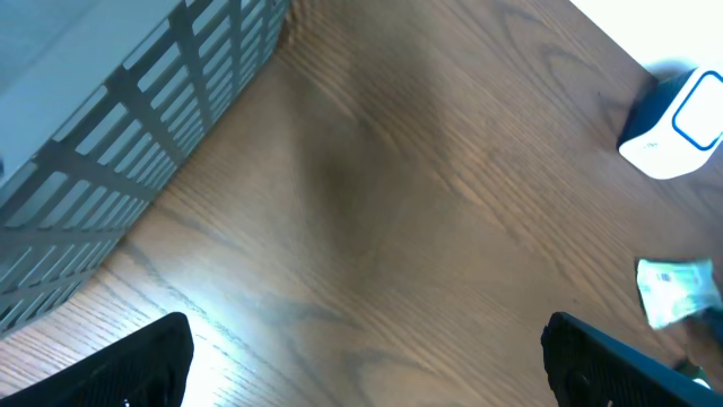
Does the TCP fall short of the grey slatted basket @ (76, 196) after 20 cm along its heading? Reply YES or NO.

NO

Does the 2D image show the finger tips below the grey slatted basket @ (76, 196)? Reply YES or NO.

YES

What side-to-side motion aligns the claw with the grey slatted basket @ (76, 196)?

left: 14.3 cm

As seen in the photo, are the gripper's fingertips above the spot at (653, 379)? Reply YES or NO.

YES

